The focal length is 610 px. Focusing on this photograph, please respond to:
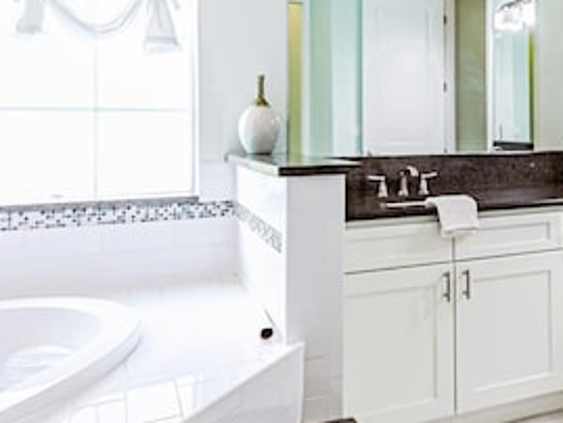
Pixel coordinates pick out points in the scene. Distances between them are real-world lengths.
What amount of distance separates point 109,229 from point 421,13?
163 centimetres

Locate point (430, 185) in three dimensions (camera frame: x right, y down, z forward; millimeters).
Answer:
(703, -119, 2798)

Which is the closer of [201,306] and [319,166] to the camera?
[319,166]

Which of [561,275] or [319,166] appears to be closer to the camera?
[319,166]

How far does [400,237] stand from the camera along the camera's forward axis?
2271 millimetres

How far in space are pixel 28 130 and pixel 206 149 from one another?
65 cm

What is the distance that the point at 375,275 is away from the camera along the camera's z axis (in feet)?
7.40

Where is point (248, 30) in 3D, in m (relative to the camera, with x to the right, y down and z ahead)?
(-0.13, -0.76, 2.56)

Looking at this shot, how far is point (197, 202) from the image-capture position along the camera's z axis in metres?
2.60

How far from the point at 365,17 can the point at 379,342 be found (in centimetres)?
141

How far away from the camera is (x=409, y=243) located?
228cm

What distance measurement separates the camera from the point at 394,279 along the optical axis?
89.6 inches

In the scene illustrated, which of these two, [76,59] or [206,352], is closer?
[206,352]

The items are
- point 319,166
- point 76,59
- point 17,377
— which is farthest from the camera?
point 76,59

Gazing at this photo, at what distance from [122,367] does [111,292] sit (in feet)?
2.54

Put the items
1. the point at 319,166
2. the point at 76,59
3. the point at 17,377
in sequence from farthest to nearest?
1. the point at 76,59
2. the point at 17,377
3. the point at 319,166

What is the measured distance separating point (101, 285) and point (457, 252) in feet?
4.40

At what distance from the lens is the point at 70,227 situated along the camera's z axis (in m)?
2.50

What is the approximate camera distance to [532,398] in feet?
8.21

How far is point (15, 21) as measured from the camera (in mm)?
2330

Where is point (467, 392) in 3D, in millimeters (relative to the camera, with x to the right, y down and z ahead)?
(741, 711, 2396)

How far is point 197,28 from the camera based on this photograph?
252 centimetres

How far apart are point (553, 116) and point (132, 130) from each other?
202 centimetres
